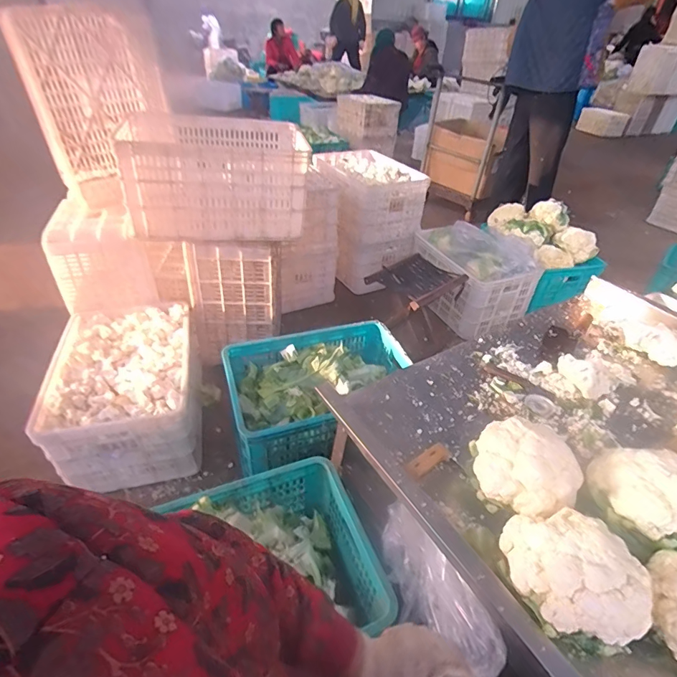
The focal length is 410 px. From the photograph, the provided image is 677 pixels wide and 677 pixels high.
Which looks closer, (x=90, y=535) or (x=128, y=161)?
(x=90, y=535)

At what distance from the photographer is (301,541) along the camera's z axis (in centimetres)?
89.3

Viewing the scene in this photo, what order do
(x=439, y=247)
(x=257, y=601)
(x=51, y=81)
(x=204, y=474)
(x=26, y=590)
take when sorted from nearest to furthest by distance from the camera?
(x=26, y=590) < (x=257, y=601) < (x=204, y=474) < (x=51, y=81) < (x=439, y=247)

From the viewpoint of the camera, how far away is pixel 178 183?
110.0 centimetres

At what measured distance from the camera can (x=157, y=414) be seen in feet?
3.309

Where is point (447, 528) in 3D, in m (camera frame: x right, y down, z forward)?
(0.167, 0.291, 0.634)

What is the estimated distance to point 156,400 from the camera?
1047mm

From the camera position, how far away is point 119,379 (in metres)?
1.103

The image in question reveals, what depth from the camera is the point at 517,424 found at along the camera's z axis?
720mm

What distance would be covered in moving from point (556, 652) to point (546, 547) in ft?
0.383

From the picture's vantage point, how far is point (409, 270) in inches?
63.16

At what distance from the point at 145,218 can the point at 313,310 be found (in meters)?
0.912

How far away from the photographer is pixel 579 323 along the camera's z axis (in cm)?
120.7

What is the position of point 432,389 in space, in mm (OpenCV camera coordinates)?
(216, 117, 958)

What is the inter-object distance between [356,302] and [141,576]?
1797 mm

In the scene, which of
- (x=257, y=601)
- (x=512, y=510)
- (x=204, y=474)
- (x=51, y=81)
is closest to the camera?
(x=257, y=601)

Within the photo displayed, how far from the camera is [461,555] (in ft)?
2.002

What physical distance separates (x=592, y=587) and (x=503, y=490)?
0.173 m

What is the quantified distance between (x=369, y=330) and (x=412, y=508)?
737 millimetres

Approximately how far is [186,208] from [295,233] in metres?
0.310

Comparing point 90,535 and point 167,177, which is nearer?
point 90,535

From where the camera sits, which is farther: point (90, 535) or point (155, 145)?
point (155, 145)

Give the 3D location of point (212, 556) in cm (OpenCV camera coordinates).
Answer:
(-7.2, 12.5, 23.8)
